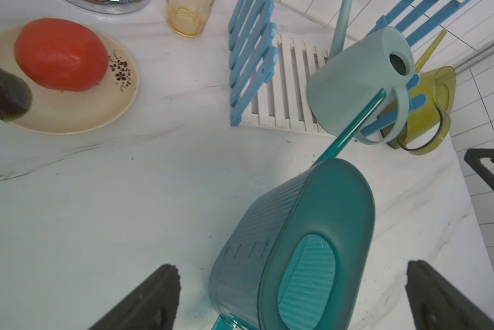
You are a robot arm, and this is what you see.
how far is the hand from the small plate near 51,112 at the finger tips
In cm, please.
33.9
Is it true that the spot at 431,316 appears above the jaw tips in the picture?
no
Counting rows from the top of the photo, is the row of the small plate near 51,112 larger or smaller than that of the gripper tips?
smaller
